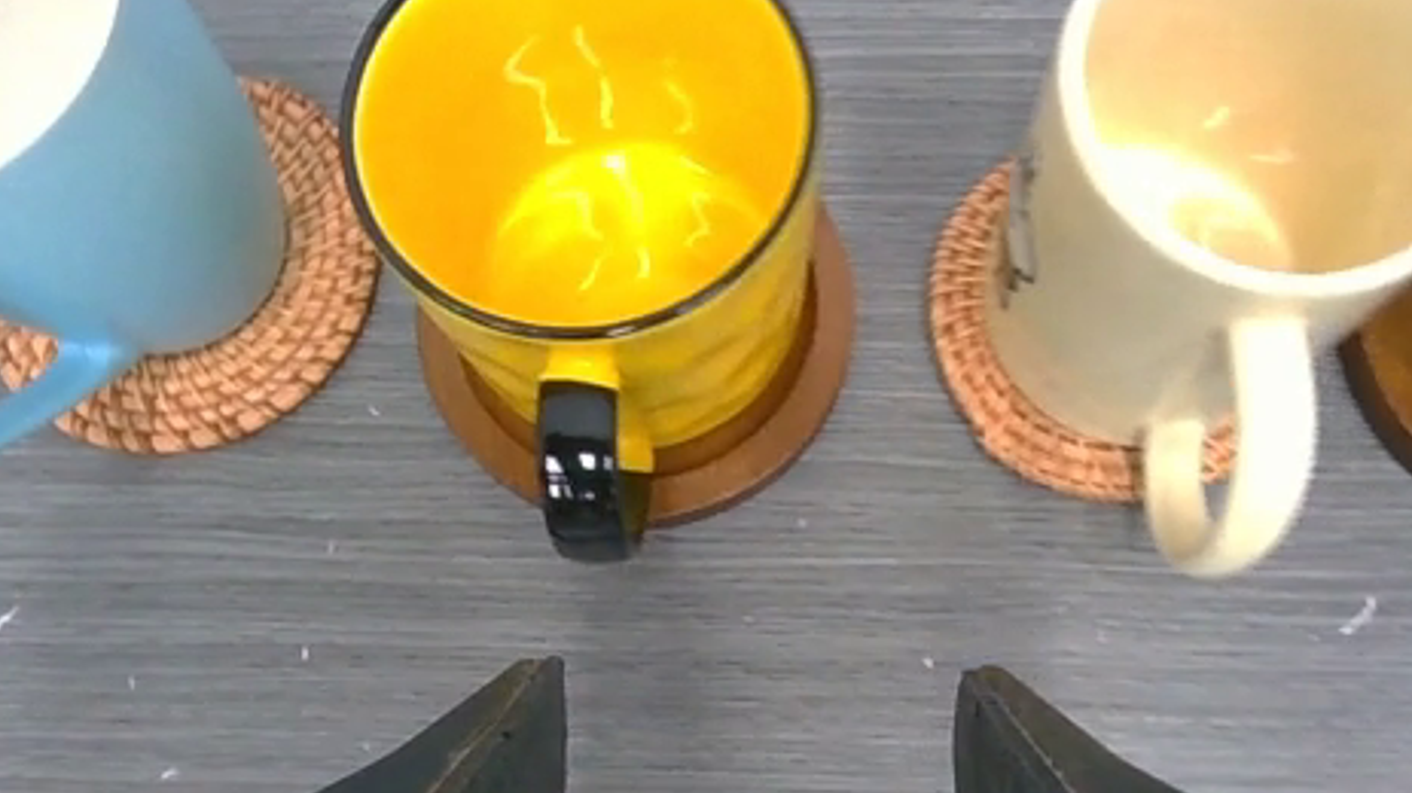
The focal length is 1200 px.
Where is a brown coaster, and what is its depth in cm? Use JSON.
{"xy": [202, 398], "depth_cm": 30.0}
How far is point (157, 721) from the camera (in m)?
0.290
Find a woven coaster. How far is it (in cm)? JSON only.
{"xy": [1078, 465], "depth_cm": 29.5}
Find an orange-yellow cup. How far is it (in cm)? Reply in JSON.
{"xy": [584, 93], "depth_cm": 26.0}
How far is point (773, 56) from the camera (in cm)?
22.7
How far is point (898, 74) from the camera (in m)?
0.324
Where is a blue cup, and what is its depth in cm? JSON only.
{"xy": [35, 123], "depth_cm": 20.1}
